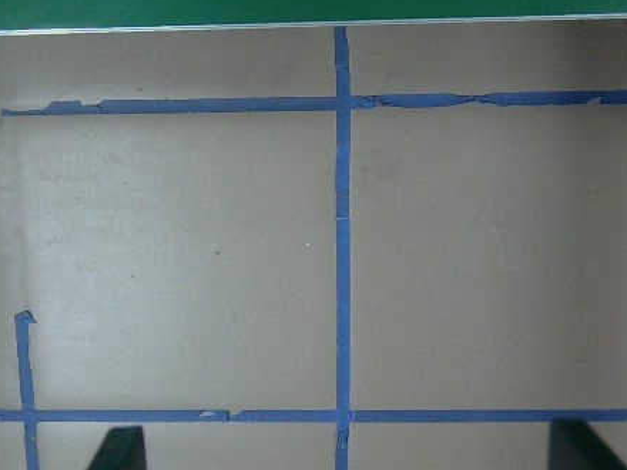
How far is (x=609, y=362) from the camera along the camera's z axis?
51.3 centimetres

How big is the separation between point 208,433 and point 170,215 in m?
0.176

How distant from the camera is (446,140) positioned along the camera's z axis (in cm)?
47.9

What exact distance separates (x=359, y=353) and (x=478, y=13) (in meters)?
0.263

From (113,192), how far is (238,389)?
179 mm

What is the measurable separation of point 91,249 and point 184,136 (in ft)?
0.371

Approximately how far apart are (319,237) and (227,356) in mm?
118

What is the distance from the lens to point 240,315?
507mm

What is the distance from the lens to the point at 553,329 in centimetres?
50.8

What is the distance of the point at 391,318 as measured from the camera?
507 millimetres

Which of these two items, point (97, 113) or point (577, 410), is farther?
point (577, 410)

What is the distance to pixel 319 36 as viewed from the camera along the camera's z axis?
18.28 inches

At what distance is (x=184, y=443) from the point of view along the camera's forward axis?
528 mm

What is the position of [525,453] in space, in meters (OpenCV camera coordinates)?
(0.165, 0.170, 0.528)

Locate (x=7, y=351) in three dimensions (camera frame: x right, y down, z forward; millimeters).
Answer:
(-238, 91, 514)

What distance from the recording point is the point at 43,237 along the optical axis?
0.495m

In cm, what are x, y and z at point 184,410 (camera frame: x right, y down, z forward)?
(-10.1, 13.8, 52.3)

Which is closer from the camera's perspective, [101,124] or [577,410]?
[101,124]

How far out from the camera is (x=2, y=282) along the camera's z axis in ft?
1.649

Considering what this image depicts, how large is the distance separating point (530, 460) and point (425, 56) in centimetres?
32.3
